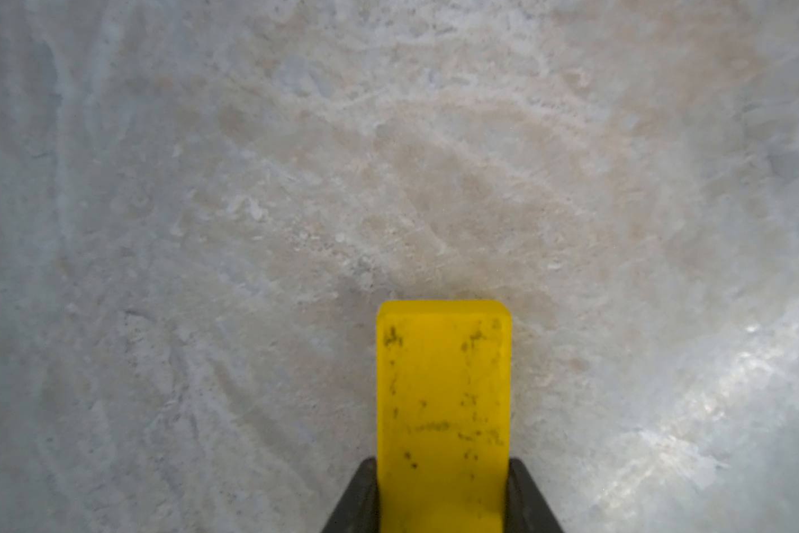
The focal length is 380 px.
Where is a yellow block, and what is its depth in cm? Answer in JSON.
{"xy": [442, 341], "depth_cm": 8.2}
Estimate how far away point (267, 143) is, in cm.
9.8
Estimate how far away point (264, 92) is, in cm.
9.7
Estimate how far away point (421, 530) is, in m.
0.083
